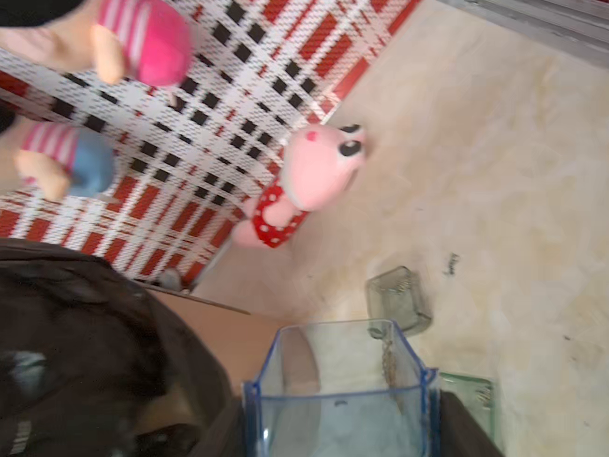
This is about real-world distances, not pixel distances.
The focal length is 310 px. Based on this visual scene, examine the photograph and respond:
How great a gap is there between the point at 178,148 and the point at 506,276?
1.564 ft

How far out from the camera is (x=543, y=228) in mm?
246

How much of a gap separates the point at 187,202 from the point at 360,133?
334mm

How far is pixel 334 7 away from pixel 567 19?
0.939ft

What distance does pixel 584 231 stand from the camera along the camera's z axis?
0.226 meters

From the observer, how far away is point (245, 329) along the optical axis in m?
0.330

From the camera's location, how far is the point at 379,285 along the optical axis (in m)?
0.314

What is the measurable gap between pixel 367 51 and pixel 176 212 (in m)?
0.409

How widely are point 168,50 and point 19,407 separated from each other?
296mm

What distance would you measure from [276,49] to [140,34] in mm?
203

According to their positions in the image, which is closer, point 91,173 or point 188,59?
point 188,59

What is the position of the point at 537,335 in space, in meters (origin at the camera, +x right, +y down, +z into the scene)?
(0.185, 0.079, 0.226)

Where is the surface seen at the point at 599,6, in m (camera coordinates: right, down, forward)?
(0.313, -0.219, 0.307)

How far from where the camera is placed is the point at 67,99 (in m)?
0.428

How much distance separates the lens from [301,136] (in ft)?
1.251

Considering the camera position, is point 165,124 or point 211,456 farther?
point 165,124

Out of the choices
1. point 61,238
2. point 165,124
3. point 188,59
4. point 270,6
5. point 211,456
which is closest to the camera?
point 211,456

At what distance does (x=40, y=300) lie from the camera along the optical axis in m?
0.201

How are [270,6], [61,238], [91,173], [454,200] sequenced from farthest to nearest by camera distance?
[61,238], [270,6], [91,173], [454,200]

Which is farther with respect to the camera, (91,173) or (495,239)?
(91,173)

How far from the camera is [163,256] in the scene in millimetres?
634

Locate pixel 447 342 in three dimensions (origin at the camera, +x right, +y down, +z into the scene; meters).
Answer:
(0.133, 0.098, 0.273)

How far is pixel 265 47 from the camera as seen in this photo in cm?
46.5
